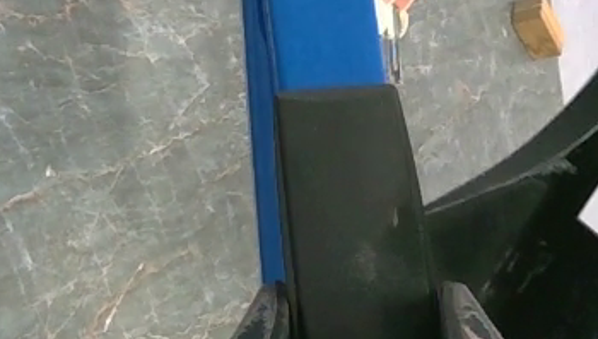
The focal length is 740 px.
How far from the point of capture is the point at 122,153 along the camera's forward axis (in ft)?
1.065

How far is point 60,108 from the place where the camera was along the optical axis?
30.4 centimetres

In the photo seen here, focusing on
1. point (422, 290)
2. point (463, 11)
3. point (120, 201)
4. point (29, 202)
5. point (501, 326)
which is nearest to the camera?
point (422, 290)

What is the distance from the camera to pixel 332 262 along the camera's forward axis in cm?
13.2

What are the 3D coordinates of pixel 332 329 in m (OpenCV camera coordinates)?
(0.006, 0.028, 0.127)

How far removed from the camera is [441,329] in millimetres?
121

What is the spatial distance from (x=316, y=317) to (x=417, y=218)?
2.7cm

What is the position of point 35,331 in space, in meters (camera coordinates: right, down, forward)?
(-0.097, 0.060, 0.282)

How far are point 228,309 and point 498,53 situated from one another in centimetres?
41.1

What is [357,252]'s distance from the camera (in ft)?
0.436

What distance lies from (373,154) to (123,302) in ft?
0.659

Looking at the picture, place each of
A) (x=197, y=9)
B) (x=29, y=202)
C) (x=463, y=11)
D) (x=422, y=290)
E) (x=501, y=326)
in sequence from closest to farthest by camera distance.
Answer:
(x=422, y=290) < (x=501, y=326) < (x=29, y=202) < (x=197, y=9) < (x=463, y=11)

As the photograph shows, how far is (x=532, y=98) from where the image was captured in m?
0.722

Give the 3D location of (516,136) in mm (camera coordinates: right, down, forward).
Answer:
(205, -31, 676)

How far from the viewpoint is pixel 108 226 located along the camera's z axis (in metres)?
0.314

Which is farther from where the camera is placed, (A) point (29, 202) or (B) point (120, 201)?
(B) point (120, 201)

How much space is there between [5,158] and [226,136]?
4.57 inches

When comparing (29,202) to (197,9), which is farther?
(197,9)

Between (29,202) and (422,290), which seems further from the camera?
(29,202)

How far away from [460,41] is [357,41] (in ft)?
1.543

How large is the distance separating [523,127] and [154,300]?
0.466m

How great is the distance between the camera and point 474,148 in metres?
0.600

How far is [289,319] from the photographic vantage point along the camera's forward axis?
124 millimetres
